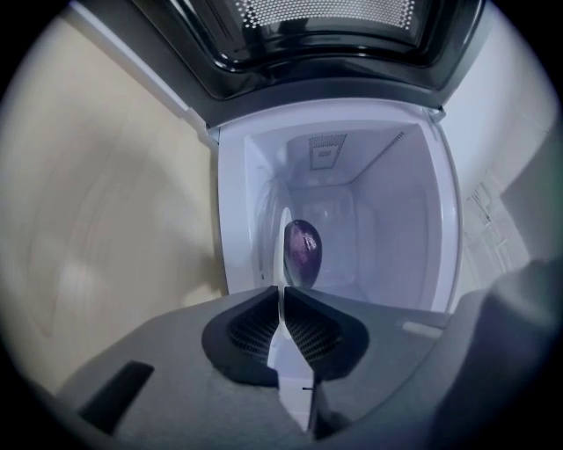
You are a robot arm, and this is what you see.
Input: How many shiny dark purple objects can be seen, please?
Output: Just one.
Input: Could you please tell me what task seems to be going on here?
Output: Moving an item into or out of a microwave.
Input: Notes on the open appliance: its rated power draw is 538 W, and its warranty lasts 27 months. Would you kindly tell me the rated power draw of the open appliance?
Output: The open appliance has a rated power draw of 538 W.
Input: I need the actual distance from point (387,218) to point (318,316), not the on-screen one. A rough figure will do. Tell me briefly.
Output: Roughly 8 inches.
Input: What distance is the point at (302,250) from the camera at? A rough figure will do. Tell me briefly.
Output: Around 5 inches.
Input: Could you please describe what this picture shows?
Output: A wide-angle view from above a gripper shows it reaching into an open microwave with a pale interior, where a shiny dark purple object can be seen.
